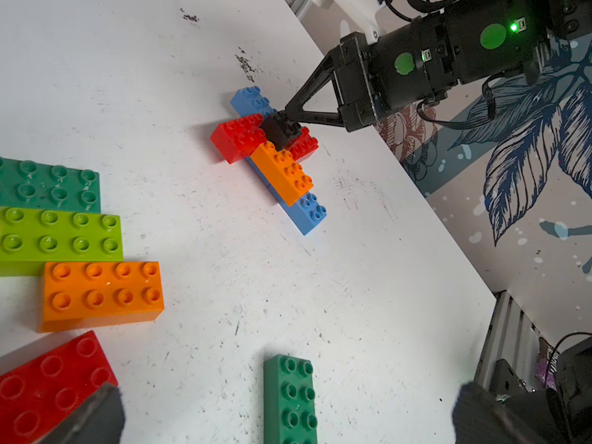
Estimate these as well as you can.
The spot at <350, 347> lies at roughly 34 cm from the camera.
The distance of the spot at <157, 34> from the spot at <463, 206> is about 60 cm.
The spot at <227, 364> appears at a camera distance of 25 cm.
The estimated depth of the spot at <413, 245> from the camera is 53 cm.
